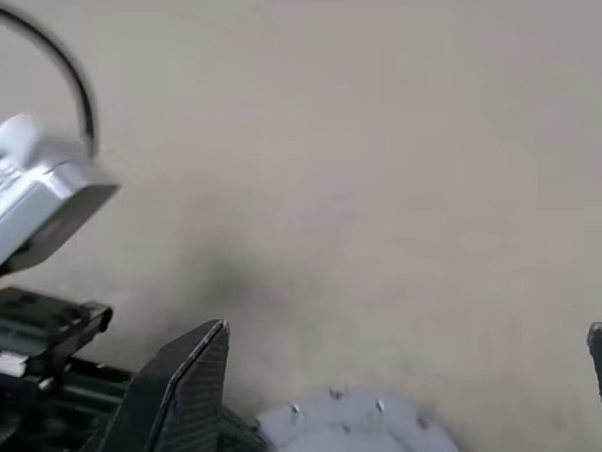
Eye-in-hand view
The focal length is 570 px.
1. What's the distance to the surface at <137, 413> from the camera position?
0.075 metres
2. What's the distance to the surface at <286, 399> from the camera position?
0.231 metres
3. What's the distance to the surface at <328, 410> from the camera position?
0.198 metres
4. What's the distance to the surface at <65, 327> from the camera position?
0.185 metres
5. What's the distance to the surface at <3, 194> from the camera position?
0.162 metres
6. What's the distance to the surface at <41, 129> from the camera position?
0.168 metres
